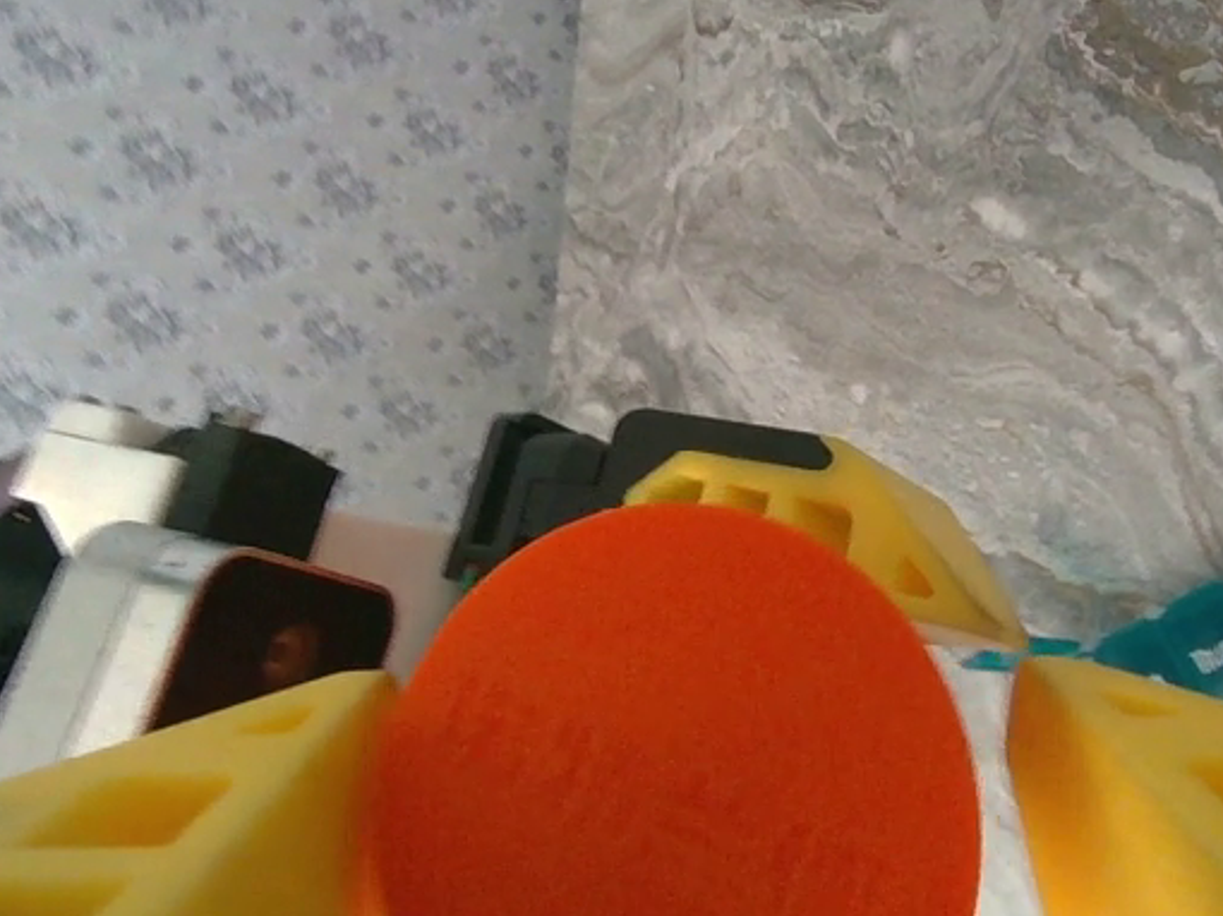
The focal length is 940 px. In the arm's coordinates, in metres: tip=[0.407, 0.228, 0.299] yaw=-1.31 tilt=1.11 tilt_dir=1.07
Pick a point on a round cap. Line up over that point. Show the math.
Round cap: pixel (682, 727)
Where the gripper would land: (706, 710)
Error right in the picture ≈ 0.016 m (as if seen from straight overhead; perspective puts the point's pixel left of the landing spot)
Error up in the picture ≈ 0.002 m
Picture right, in the arm's axes = (cos(yaw), sin(yaw)) = (cos(-1.31), sin(-1.31)) = (0.258, -0.966)
Picture up, in the arm's axes = (-sin(yaw), cos(yaw)) = (0.966, 0.258)
Move = error right × picture right + error up × picture up = 0.016 × (0.258, -0.966) + 0.002 × (0.966, 0.258) = (0.006, -0.015) m
Target = tip + move = (0.407, 0.228) + (0.006, -0.015) = (0.413, 0.213) m
Length of the move = √(0.006² + (-0.015)²) = 0.016 m
Lined up to begin with (within 0.02 m)? 0.016 < 0.02, so yes
